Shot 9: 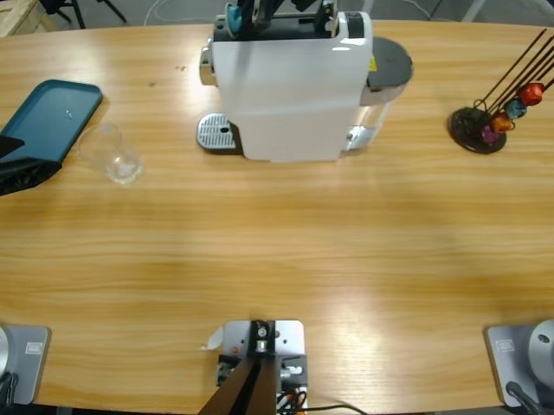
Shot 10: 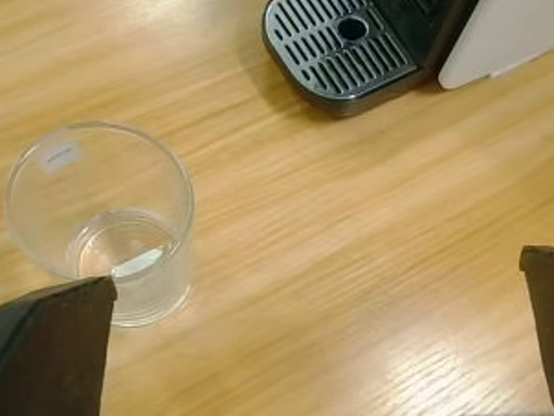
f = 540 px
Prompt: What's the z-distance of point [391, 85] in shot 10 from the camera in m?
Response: approx. 0.350 m

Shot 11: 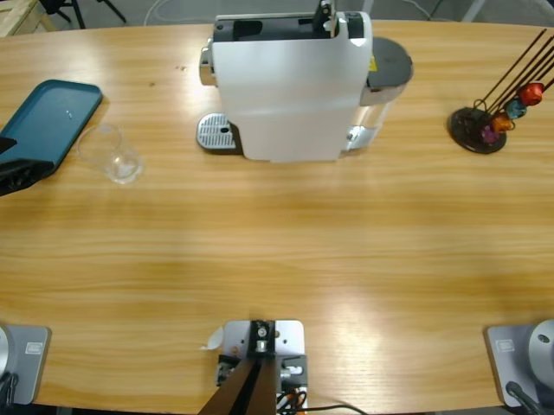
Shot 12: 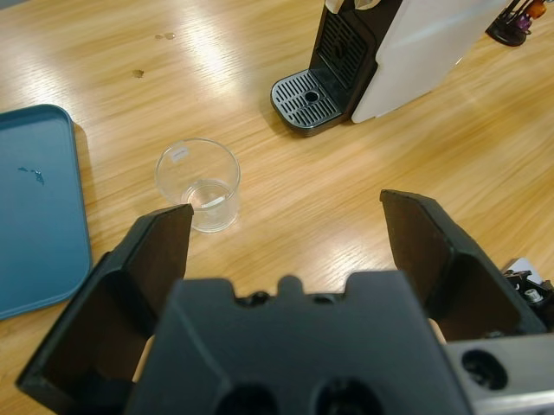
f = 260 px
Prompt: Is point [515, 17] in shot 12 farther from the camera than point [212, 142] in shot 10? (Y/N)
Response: Y

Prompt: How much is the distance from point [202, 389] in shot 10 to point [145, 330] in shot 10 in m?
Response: approx. 0.044 m

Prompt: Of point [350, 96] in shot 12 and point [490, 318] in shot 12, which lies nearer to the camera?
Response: point [490, 318] in shot 12

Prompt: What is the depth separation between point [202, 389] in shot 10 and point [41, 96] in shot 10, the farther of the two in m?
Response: approx. 0.066 m

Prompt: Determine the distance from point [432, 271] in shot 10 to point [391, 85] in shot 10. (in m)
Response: approx. 0.117 m

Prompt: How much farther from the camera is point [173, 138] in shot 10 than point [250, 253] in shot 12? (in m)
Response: 0.047 m

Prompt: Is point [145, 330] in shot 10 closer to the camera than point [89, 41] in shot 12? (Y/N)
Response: Y

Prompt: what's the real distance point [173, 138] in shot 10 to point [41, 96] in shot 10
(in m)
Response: approx. 0.078 m

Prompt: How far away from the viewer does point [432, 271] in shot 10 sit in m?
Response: approx. 0.323 m

